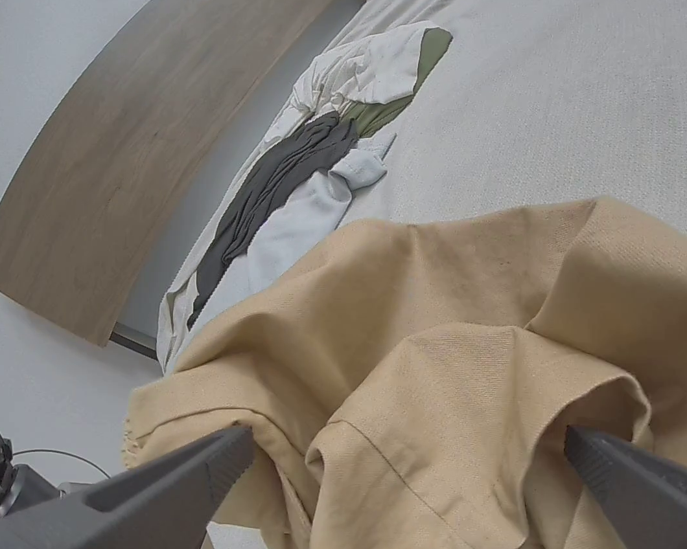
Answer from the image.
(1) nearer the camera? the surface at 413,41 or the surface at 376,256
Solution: The surface at 376,256
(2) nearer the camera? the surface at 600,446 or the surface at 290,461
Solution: The surface at 600,446
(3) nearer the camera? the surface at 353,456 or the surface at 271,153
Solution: The surface at 353,456
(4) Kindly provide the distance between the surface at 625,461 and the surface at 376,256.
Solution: About 12.2 cm
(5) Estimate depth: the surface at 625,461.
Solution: About 5.3 cm
